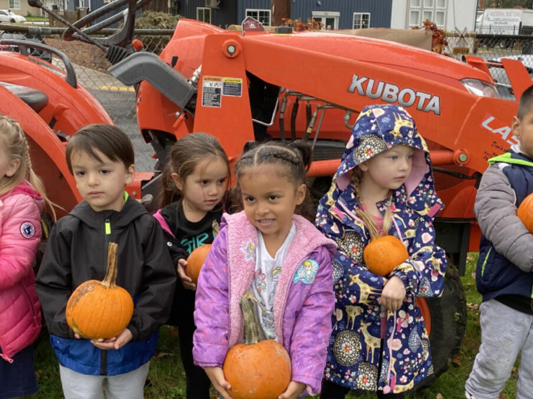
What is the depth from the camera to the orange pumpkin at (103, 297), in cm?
224.4
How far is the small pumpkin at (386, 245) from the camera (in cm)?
243.4
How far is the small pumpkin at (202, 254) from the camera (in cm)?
260.9
